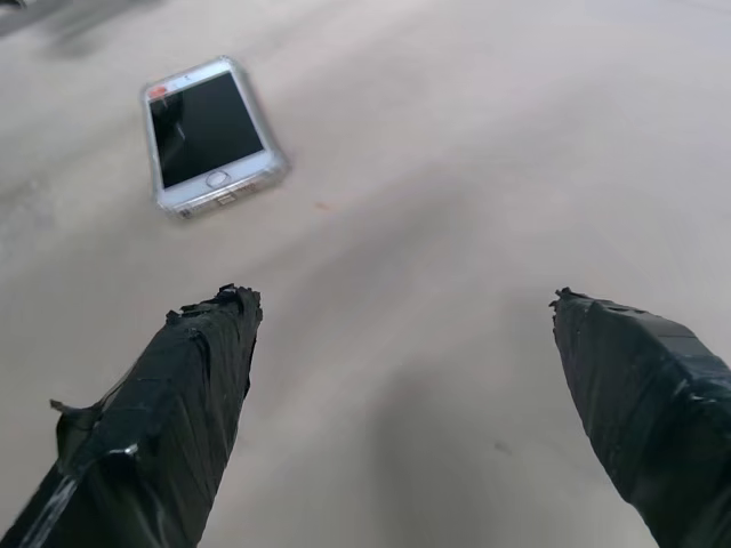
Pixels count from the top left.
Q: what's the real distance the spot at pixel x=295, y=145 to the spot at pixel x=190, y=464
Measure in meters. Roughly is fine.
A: 0.18 meters
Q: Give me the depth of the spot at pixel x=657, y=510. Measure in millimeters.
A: 65 millimeters
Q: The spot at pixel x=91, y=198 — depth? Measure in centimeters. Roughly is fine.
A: 23 centimeters
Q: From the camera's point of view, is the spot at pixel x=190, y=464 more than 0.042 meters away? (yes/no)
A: yes
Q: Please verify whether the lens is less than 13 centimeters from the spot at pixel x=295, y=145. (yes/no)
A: no
